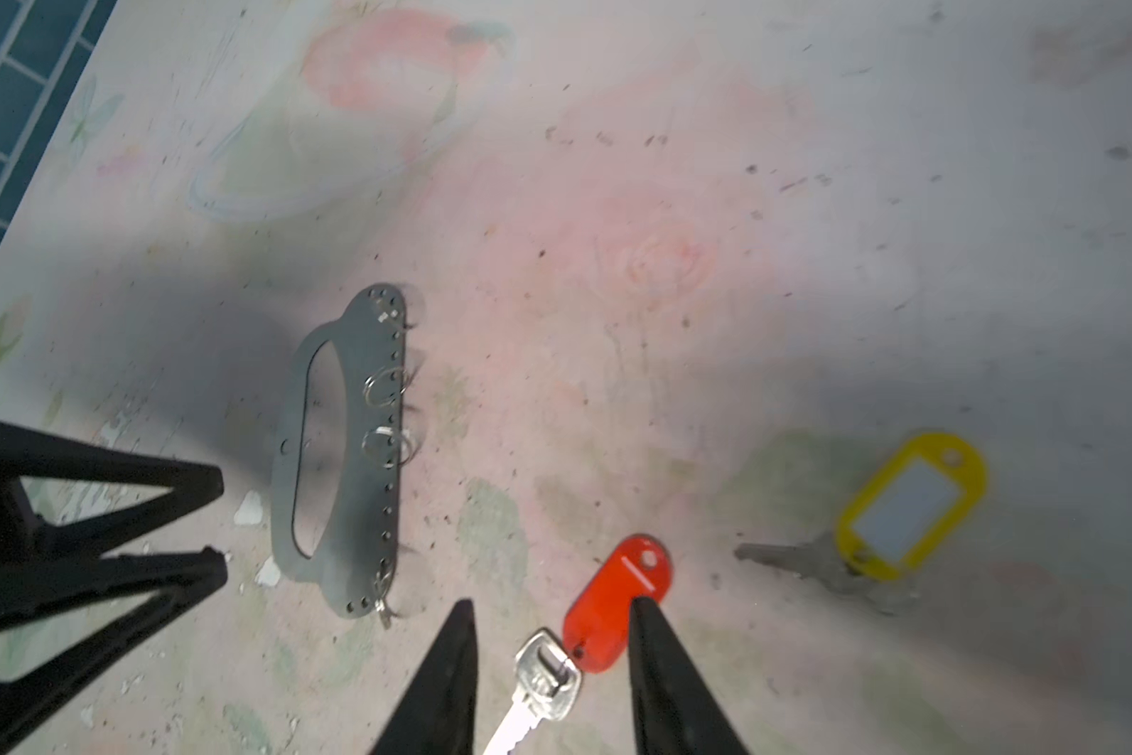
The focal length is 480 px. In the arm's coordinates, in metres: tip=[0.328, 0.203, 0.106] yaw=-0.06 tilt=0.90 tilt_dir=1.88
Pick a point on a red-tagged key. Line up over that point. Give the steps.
Red-tagged key: at (637, 569)
Spot straight below the gripper: (644, 585)
Error right in the image ≈ -0.002 m
Error up in the image ≈ 0.005 m
Image right, in the arm's axes = (cos(yaw), sin(yaw)) = (cos(-0.06), sin(-0.06)) = (0.998, -0.060)
Image up, in the arm's axes = (-sin(yaw), cos(yaw)) = (0.060, 0.998)
Move = error right × image right + error up × image up = -0.002 × (0.998, -0.060) + 0.005 × (0.060, 0.998) = (-0.002, 0.005) m
New position = tip + move = (0.328, 0.203) + (-0.002, 0.005) = (0.326, 0.208) m
Length of the move = √((-0.002)² + 0.005²) = 0.005 m
Lined up before moving (within 0.02 m)? 0.005 < 0.02, so yes
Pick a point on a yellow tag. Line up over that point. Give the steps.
Yellow tag: at (926, 490)
Spot straight below the gripper: (644, 585)
Error right in the image ≈ 0.090 m
Error up in the image ≈ 0.027 m
Image right, in the arm's axes = (cos(yaw), sin(yaw)) = (cos(-0.06), sin(-0.06)) = (0.998, -0.060)
Image up, in the arm's axes = (-sin(yaw), cos(yaw)) = (0.060, 0.998)
Move = error right × image right + error up × image up = 0.090 × (0.998, -0.060) + 0.027 × (0.060, 0.998) = (0.091, 0.022) m
New position = tip + move = (0.328, 0.203) + (0.091, 0.022) = (0.419, 0.225) m
Length of the move = √(0.091² + 0.022²) = 0.094 m
Lined up before moving (within 0.02 m)? 0.094 ≥ 0.02, so no
